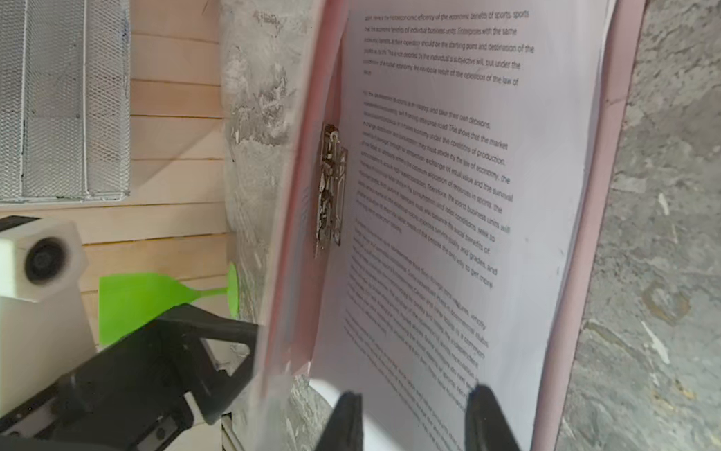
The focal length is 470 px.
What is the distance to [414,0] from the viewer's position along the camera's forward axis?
237mm

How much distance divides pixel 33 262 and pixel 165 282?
0.454 metres

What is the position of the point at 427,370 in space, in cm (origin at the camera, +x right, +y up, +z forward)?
(3.7, -7.2, 26.4)

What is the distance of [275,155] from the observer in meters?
0.503

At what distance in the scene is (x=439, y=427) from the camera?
26.2cm

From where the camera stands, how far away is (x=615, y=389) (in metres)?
0.162

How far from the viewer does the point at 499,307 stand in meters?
0.202

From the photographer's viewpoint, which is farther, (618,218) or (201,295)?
(201,295)

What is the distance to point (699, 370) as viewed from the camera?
0.445 feet

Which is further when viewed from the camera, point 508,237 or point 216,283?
point 216,283

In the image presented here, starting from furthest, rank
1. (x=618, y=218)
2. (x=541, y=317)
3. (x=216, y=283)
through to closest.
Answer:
(x=216, y=283), (x=541, y=317), (x=618, y=218)

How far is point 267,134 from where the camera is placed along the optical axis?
526 millimetres

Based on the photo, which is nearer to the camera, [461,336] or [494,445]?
[494,445]

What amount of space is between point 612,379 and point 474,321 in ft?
0.222

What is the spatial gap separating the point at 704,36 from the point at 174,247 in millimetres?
789

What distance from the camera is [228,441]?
30.78 inches

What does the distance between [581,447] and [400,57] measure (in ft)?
0.630

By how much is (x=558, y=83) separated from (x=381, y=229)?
0.154 meters

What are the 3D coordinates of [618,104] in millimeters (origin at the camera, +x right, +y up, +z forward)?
(88, 38, 146)

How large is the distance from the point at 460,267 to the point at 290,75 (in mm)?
293

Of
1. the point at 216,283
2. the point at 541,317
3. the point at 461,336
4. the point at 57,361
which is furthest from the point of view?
the point at 216,283

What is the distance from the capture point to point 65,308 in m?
0.262

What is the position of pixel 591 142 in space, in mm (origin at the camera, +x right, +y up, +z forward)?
(82, 27, 155)
